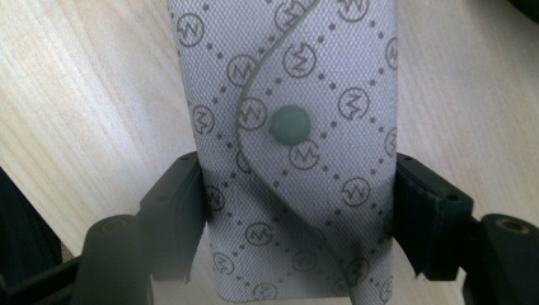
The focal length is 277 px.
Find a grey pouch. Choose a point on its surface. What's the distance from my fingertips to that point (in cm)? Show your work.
Where the fingertips would meet: pixel (290, 168), depth ≈ 11.2 cm
Grey pouch: pixel (293, 115), depth ≈ 6.1 cm
Forward = object depth − fingertip depth = 6.1 − 11.2 = -5.1 cm
Right of the fingertips ≈ -0.4 cm
Down from the fingertips ≈ -1.5 cm
Total distance = √(forward² + right² + down²) = √((-5.1)² + (-0.4)² + (-1.5)²) = 5.3 cm
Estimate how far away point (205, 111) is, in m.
0.07
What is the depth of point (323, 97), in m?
0.06
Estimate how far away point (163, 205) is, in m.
0.06
